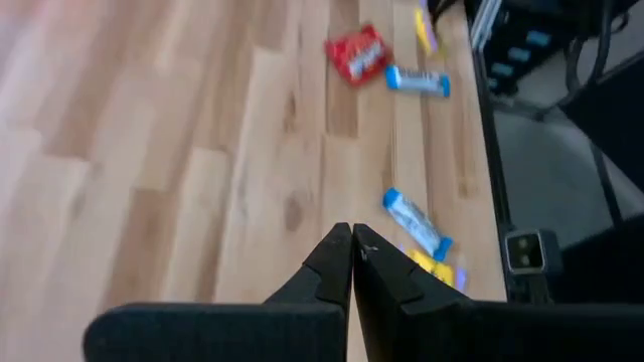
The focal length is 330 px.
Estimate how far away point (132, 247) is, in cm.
28.4
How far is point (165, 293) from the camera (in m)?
0.279
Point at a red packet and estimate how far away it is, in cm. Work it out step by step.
Position in the image: (360, 55)
Edge pixels: (349, 34), (372, 77)
Span in pixels = √((372 - 349)² + (77 - 34)²) = 49 px
Physical span ≈ 6.5 cm
Depth = focal length × physical span / span in pixels = 330 × 6.5 / 49 = 43.8 cm
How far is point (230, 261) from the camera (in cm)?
30.2
